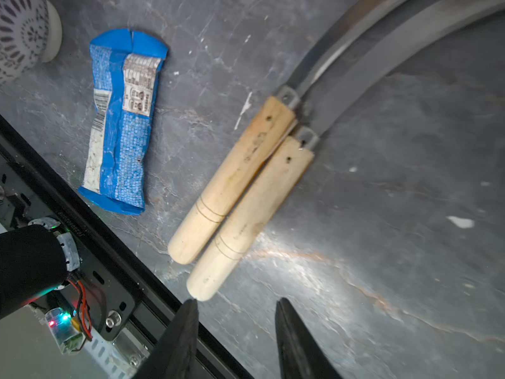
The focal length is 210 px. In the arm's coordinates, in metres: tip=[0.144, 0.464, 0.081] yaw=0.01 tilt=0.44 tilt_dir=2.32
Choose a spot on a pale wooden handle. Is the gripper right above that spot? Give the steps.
Pale wooden handle: at (282, 172)
Spot straight below the gripper: (266, 248)
Offset right in the image ≈ 0.012 m
Offset up in the image ≈ 0.055 m
Image right, in the arm's axes = (cos(yaw), sin(yaw)) = (cos(0.01), sin(0.01)) = (1.000, 0.010)
Image up, in the arm's axes = (-sin(yaw), cos(yaw)) = (-0.010, 1.000)
Move = offset right × image right + offset up × image up = 0.012 × (1.000, 0.010) + 0.055 × (-0.010, 1.000) = (0.011, 0.055) m
New position = tip + move = (0.144, 0.464) + (0.011, 0.055) = (0.155, 0.519) m
Distance to move = √(0.011² + 0.055²) = 0.056 m
Lined up (within 0.02 m)? 0.056 ≥ 0.02, so no
